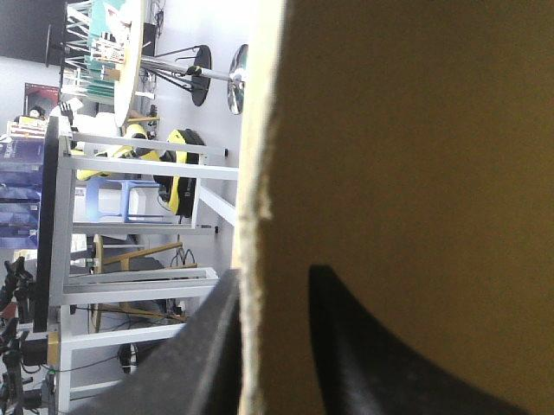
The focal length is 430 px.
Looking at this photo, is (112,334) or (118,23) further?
(118,23)

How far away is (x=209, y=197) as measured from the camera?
10.201 feet

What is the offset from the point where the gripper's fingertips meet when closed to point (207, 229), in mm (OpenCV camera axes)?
(-527, 311, 3270)

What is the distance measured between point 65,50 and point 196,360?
4050mm

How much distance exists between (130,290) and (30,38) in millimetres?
3433

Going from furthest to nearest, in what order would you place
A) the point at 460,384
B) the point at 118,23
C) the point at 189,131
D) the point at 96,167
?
the point at 189,131, the point at 118,23, the point at 96,167, the point at 460,384

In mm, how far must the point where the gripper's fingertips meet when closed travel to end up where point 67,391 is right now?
2196

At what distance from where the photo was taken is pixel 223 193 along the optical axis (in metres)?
3.215

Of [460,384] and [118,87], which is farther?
[118,87]

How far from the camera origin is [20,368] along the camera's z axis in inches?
71.59

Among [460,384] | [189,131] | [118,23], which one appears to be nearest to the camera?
[460,384]

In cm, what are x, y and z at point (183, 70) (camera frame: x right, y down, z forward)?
(-67.7, -87.1, 321.5)

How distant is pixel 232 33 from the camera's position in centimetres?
335.2

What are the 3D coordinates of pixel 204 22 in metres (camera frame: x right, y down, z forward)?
(-0.633, -1.510, 3.962)

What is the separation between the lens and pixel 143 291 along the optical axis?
6.455 ft

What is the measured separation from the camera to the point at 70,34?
349.0 centimetres

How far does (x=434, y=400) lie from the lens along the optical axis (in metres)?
0.060

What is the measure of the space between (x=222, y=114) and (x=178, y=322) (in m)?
1.735

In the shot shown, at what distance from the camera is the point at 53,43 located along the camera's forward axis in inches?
147.59

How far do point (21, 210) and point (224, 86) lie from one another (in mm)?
1780

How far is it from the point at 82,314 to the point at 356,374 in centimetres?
357.1

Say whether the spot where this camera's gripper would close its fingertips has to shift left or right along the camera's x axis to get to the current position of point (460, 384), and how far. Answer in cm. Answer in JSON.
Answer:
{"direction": "right", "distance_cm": 2.6}

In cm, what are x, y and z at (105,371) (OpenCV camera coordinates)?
(-97.3, 107.3, 250.1)

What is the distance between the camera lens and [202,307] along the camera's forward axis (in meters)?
0.093

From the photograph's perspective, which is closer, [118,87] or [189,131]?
[118,87]

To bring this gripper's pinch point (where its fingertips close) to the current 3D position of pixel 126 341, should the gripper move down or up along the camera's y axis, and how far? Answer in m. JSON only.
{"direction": "down", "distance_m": 0.667}
